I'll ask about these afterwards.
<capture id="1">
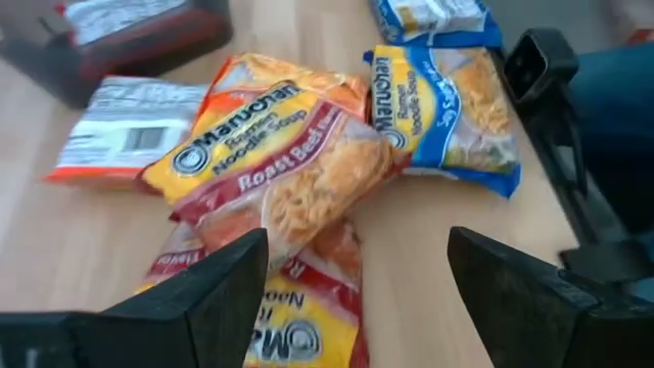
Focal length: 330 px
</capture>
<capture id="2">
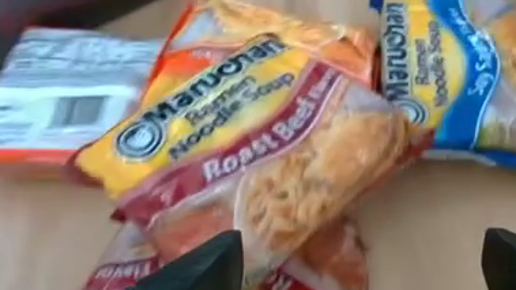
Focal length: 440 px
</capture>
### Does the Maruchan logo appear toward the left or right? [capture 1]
left

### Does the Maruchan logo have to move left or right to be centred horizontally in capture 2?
right

